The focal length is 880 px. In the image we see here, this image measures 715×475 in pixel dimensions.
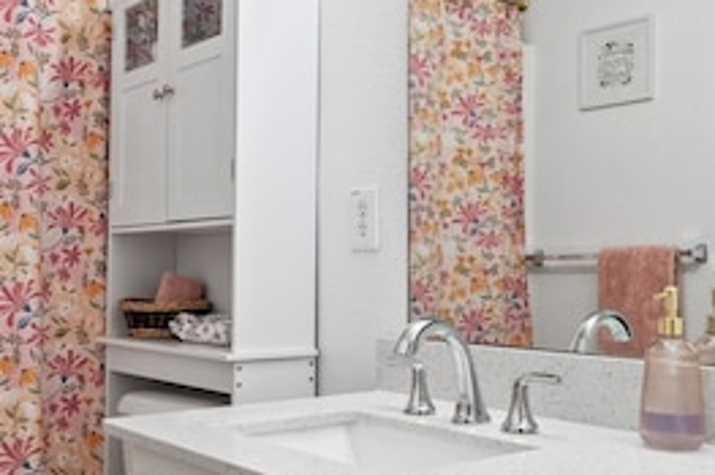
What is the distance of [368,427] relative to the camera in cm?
148

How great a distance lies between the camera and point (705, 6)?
1259mm

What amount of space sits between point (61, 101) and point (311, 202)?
2.81ft

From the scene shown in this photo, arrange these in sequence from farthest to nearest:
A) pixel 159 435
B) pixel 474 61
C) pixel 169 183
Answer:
pixel 169 183
pixel 474 61
pixel 159 435

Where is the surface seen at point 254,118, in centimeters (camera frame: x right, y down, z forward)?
(-21, -24, 180)

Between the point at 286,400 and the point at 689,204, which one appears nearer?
the point at 689,204

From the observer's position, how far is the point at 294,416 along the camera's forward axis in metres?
1.43

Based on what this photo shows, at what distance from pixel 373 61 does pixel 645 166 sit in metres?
0.65

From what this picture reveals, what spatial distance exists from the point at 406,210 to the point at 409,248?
0.07 meters

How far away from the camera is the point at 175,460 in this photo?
48.9 inches

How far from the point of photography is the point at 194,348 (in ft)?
6.14

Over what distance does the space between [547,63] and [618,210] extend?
0.27 meters

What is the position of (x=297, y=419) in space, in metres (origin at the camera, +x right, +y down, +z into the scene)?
(-0.10, 0.30, 1.43)

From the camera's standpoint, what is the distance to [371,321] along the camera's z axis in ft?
5.79

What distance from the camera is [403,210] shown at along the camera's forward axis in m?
1.72

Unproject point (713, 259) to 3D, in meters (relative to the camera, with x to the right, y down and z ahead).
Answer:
(0.48, 0.03, 1.23)

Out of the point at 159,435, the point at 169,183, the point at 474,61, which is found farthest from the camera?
the point at 169,183

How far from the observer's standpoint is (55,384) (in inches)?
88.3

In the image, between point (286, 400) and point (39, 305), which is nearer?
point (286, 400)

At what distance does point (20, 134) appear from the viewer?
221 cm

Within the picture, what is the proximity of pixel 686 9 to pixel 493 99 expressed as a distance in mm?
368

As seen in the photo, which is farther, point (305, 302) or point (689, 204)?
point (305, 302)

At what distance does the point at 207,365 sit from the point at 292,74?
0.64m
